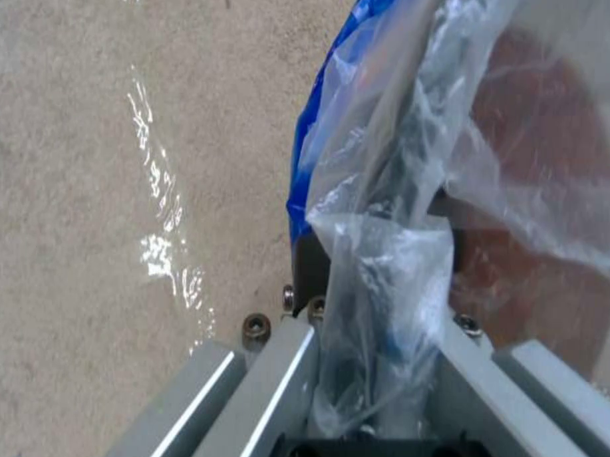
Question: Under 7.7 inches from the camera, point (168, 97)?
Answer: No

Question: Distance from point (76, 230) to point (195, 167)?
Answer: Roughly 5.9 inches

Question: I want to know how far point (212, 259) is from the camera.
Answer: Roughly 16.4 inches

Question: please estimate depth for point (43, 343)
Answer: Roughly 14.9 inches

Question: Find the depth of point (195, 167).
Answer: Roughly 16.0 inches

Question: Camera-to-point (178, 54) range?
Answer: Roughly 15.6 inches

Question: Quick check: how far is point (43, 343) from point (178, 54)?
Answer: Roughly 12.0 inches

